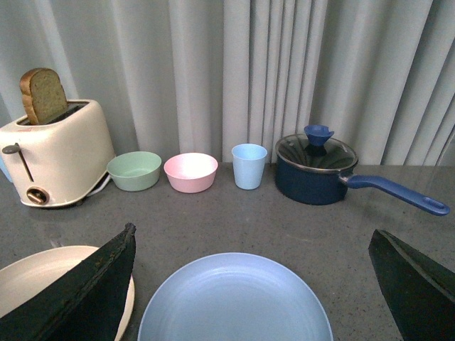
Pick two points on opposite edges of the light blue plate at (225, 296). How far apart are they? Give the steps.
Real size ≈ 20.9 cm
Opposite edges: (152, 296), (316, 296)
Size in pixels = 316 - 152 = 164 px
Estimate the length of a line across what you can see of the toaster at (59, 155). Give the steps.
Real size ≈ 21.2 cm
Opposite edges: (9, 173), (110, 138)
Size in pixels = √((110 - 9)² + (173 - 138)²) = 107 px
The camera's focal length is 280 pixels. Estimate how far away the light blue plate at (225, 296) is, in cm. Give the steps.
Distance from the camera = focal length · real size / size in pixels = 280 · 20.9 / 164 = 35.7 cm
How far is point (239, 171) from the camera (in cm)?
60.3
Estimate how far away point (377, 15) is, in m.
0.556
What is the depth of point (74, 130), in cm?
52.9
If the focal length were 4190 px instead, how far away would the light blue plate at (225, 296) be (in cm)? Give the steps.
Distance from the camera = focal length · real size / size in pixels = 4190 · 20.9 / 164 = 534.0 cm
